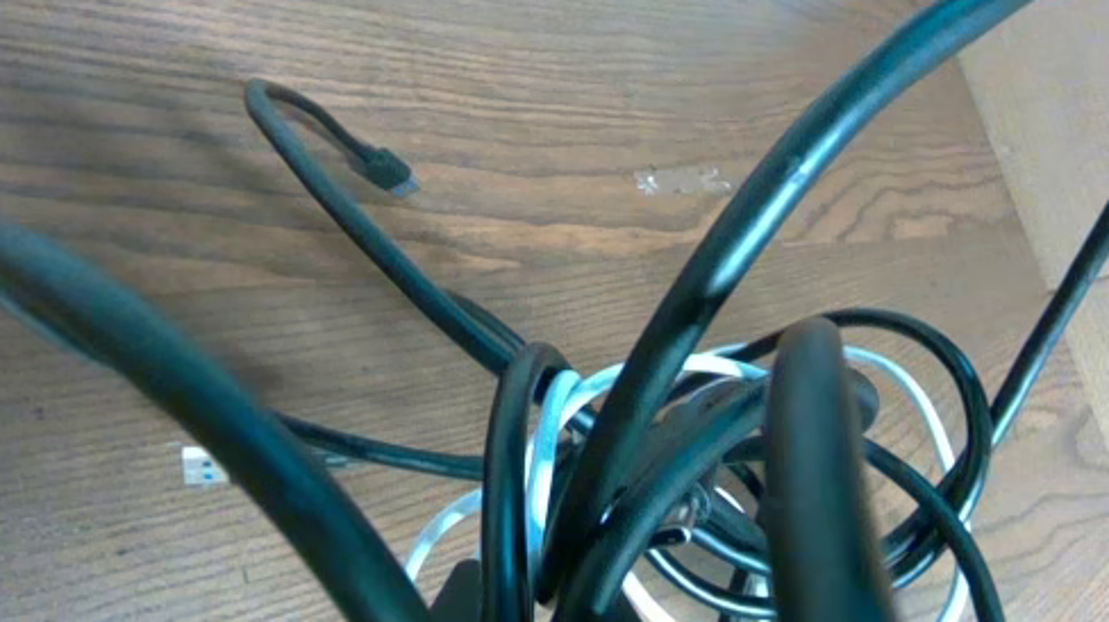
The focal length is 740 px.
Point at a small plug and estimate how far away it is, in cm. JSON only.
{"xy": [385, 171], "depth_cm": 31.3}
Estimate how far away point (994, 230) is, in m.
0.700
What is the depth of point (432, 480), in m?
0.290
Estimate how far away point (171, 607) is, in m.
0.228
